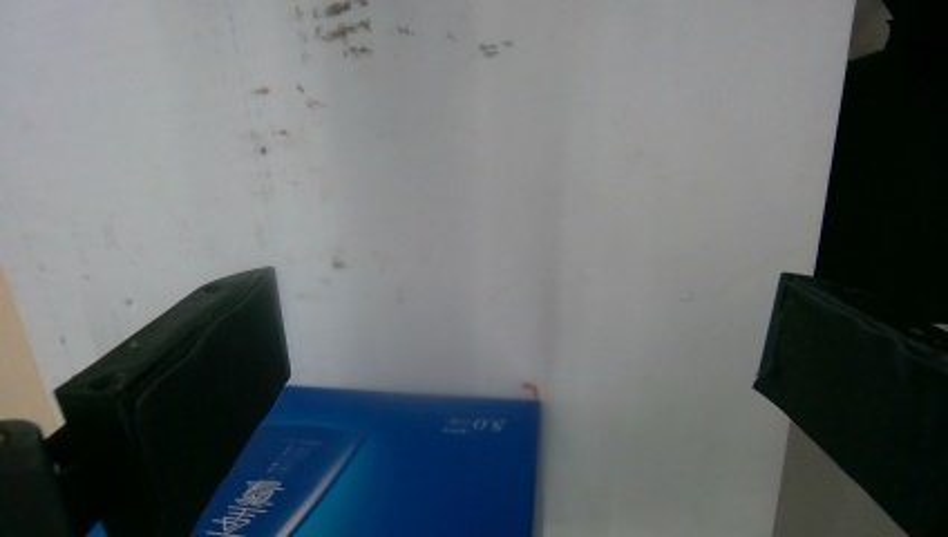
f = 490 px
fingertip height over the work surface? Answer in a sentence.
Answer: The drop is 151 millimetres.
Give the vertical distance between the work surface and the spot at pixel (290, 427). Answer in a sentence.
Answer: Its height is 45 millimetres.
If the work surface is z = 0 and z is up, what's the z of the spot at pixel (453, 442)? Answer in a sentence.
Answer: Its height is 48 millimetres.
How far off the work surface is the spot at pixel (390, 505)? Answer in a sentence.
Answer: It's 93 millimetres up.
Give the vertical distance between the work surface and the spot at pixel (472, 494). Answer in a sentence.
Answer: Its height is 81 millimetres.
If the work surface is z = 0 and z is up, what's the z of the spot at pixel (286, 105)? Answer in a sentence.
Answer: Its height is 0 millimetres.
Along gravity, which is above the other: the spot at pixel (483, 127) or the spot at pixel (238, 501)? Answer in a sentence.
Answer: The spot at pixel (238, 501) is higher.
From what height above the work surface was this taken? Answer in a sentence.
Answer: The camera is at 257 millimetres.
